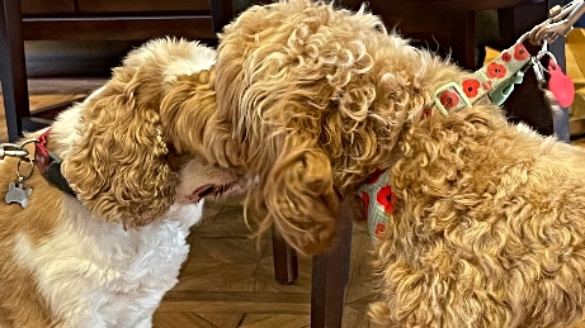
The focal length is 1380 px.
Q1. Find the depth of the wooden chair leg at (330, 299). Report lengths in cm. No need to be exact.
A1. About 149 cm

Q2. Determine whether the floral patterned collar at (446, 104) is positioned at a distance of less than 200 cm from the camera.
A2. Yes

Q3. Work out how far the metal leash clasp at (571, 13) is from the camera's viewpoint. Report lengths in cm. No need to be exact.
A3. About 115 cm

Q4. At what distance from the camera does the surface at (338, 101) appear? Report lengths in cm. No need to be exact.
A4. About 106 cm

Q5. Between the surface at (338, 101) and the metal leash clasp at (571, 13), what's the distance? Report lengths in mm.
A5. About 232 mm

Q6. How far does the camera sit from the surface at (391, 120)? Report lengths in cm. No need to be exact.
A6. About 107 cm

